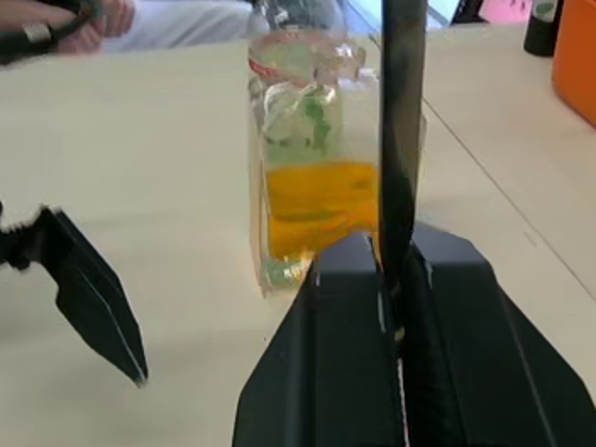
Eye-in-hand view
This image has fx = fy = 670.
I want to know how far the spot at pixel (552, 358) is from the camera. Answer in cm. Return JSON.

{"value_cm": 6.8}

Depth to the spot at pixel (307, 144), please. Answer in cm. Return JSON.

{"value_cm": 34.9}

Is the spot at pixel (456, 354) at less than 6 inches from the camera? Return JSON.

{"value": true}

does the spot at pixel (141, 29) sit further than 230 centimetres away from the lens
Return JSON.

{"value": false}

